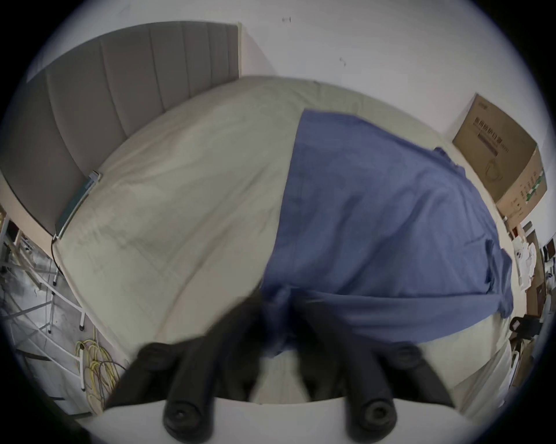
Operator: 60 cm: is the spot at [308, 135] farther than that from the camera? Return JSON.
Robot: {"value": false}
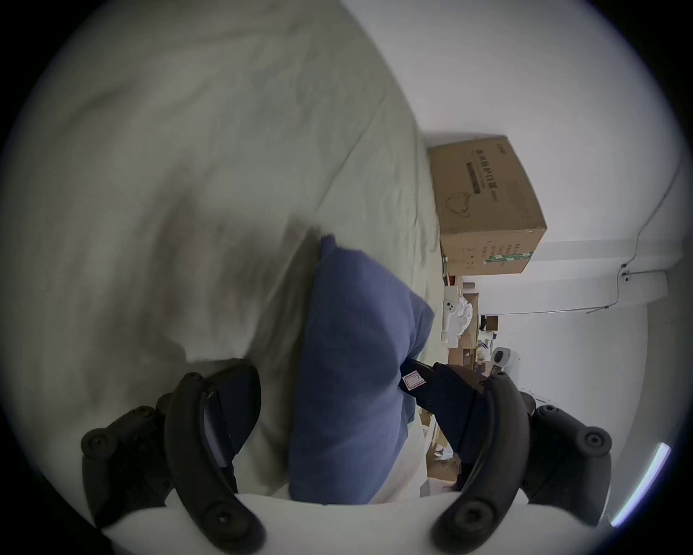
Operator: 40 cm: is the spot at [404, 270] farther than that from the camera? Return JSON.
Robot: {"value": false}
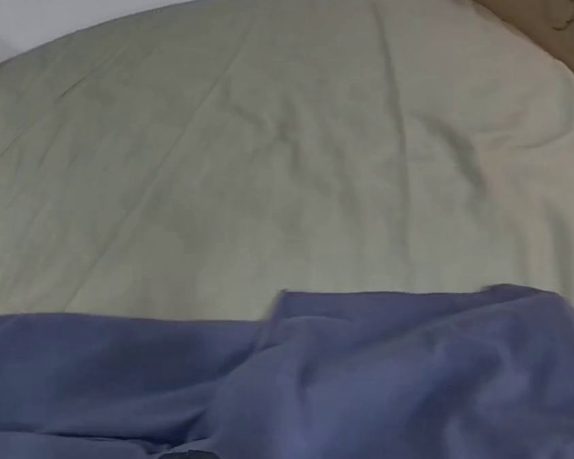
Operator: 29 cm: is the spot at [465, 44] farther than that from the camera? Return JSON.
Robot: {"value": true}
